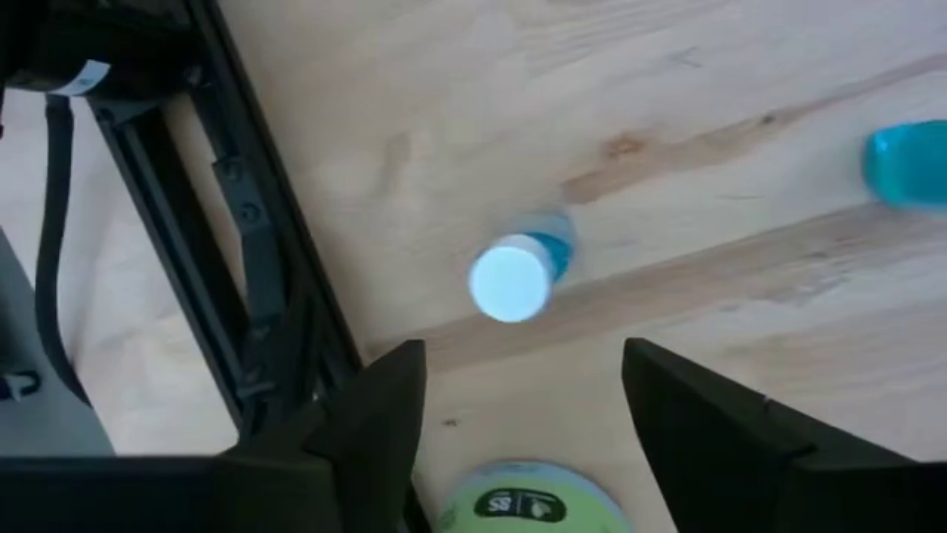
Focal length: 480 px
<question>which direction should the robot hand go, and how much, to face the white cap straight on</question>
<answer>The offset is 0.0 centimeters left and 0.7 centimeters up.</answer>
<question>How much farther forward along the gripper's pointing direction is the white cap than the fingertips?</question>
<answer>About 3.6 centimeters, forward only.</answer>
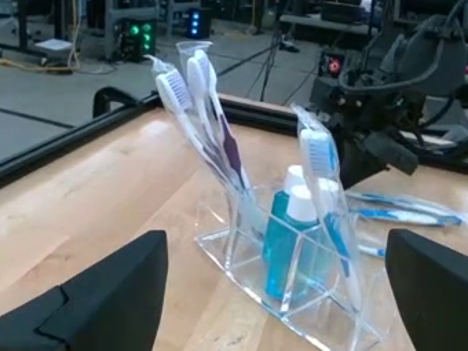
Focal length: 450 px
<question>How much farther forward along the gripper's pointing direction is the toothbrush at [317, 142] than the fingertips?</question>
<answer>About 17.1 centimeters, forward only.</answer>
